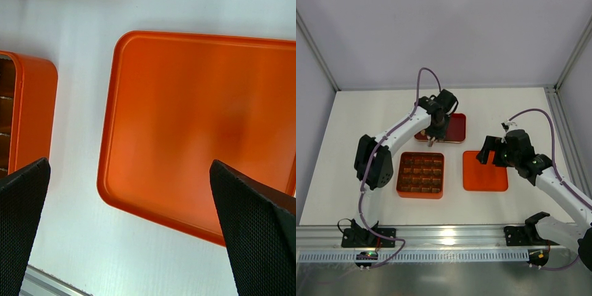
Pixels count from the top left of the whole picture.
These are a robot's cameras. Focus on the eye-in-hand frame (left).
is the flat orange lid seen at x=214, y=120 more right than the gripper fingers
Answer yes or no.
Yes

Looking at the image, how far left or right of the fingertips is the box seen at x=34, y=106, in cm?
Maybe 10.7 centimeters left.

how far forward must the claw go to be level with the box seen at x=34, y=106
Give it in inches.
Looks like 5.0 inches.

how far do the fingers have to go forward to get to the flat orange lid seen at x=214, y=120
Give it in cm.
About 8.4 centimeters, forward only.

